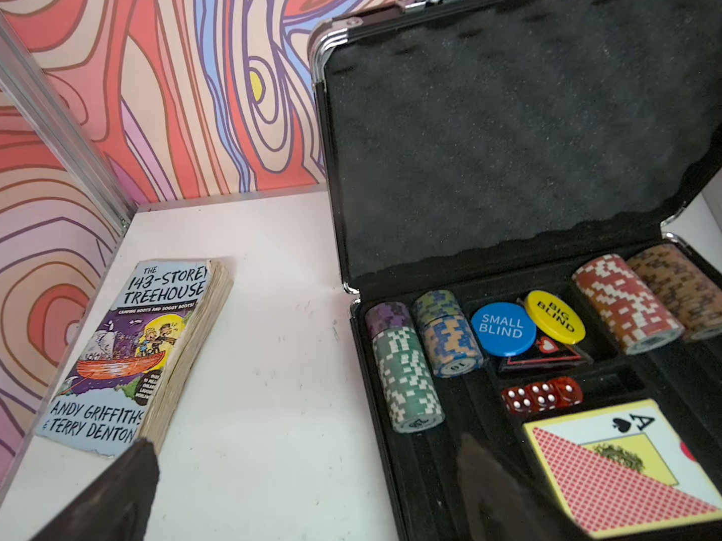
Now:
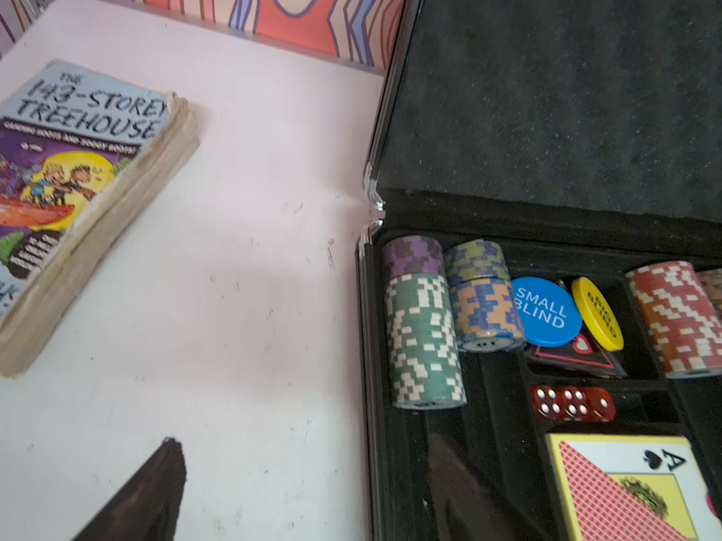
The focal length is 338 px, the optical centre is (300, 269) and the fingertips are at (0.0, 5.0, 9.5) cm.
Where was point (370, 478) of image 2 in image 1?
[390, 491]
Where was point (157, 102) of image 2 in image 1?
[201, 268]
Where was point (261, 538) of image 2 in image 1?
out of view
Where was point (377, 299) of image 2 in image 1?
[366, 356]
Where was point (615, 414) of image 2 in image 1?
[584, 395]
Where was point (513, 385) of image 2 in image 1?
[489, 393]
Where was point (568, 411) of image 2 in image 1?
[538, 402]
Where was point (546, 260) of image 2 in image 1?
[496, 287]
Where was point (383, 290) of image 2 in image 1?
[370, 348]
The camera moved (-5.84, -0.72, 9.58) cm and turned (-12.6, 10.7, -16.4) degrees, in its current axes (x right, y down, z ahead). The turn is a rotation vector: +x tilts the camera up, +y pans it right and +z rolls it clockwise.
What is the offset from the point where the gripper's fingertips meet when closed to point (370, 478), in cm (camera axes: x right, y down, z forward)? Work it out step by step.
In image 1: (390, 491)
Lens distortion: small
Corrected for the turn = (390, 491) rotated by (12.6, -10.7, 16.4) degrees = (272, 401)
Disparity in x = 272 - 370 = -98 px
Pixels from centre = 272 - 300 = -28 px
Depth = (focal length * move right - pixels from centre * move ahead) / disparity = (338 * (-5.84) - (-28) * 9.58) / (-98) = (-1973.92 - (-268.24)) / (-98) = -1705.68 / (-98) = 17.4 cm
Right of the camera ~ 3.6 cm
Down from the camera ~ 10.2 cm
Offset = (right, down, depth) - fingertips = (3.6, 10.2, 17.4) - (0.0, 5.0, 9.5) = (3.6, 5.2, 7.9) cm
Between the fingers? no
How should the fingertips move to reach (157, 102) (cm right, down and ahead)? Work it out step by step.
In image 1: (201, 268)
Lens distortion: small, but non-square pixels can throw off triangulation
Depth ~ 24.7 cm
Right of the camera ~ -10.6 cm
Down from the camera ~ -11.5 cm
Offset = (right, down, depth) - fingertips = (-10.6, -11.5, 24.7) - (0.0, 5.0, 9.5) = (-10.6, -16.5, 15.2) cm
Between the fingers? no
